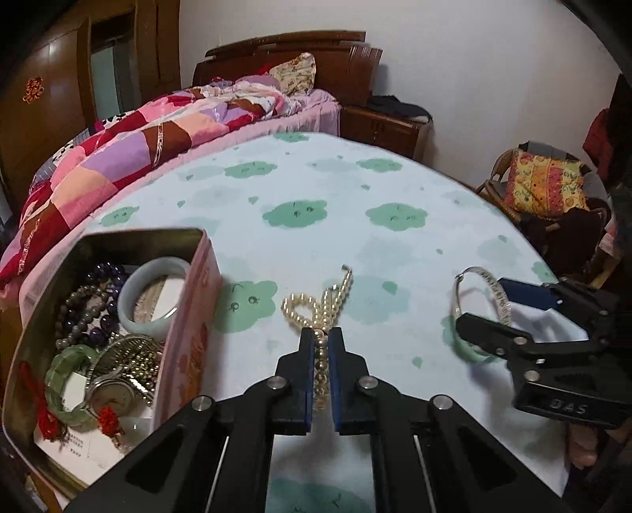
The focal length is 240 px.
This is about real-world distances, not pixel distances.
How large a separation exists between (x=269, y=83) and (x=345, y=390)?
1.698 meters

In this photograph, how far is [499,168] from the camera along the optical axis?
2.770 feet

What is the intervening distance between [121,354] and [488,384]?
9.59 inches

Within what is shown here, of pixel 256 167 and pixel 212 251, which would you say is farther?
pixel 256 167

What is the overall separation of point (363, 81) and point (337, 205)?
1558mm

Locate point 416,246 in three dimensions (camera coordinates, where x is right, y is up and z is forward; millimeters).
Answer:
(92, 25, 217)

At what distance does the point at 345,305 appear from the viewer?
0.566 feet

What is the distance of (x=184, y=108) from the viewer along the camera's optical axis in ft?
2.733

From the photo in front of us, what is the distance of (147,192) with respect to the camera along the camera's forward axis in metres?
0.262

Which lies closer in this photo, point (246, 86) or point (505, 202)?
point (505, 202)

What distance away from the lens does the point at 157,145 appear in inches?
24.87

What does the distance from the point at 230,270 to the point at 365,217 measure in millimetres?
141

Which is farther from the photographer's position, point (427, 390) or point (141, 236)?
point (141, 236)

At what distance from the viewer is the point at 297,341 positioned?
0.497ft

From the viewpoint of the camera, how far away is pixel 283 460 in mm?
100

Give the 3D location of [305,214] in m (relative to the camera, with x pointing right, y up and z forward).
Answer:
(-0.013, 0.058, 0.239)

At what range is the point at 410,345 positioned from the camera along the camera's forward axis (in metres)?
0.151

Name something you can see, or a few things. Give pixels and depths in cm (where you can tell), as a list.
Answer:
- cream pearl necklace (304, 306)
- silver bangle (499, 292)
- patchwork quilt (138, 150): 57.9 cm
- cloud-print tablecloth (356, 178): 29.1 cm
- yellow cushion (545, 186)
- open pink tin (190, 347): 11.6 cm
